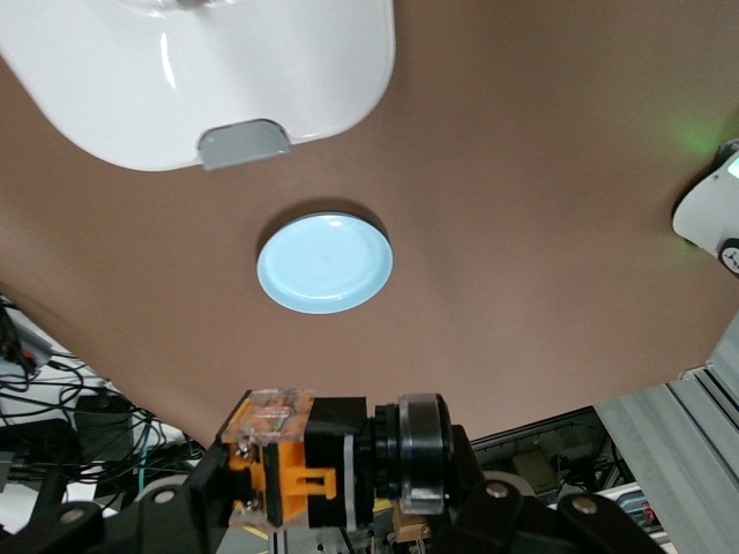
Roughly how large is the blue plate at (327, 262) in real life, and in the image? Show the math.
Actual size ≈ 18.8 cm
Edge pixels: (258, 263), (392, 263)
Apparent size = 392 - 258 = 134 px
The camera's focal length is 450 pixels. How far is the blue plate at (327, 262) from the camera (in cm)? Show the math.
Distance from the camera = focal length × actual size / apparent size = 450 × 18.8 / 134 = 63.1 cm
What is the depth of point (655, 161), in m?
0.616
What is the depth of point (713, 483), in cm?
140.4
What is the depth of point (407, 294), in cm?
72.2
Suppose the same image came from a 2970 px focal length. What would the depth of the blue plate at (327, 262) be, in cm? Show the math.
Distance from the camera = focal length × actual size / apparent size = 2970 × 18.8 / 134 = 416.7 cm
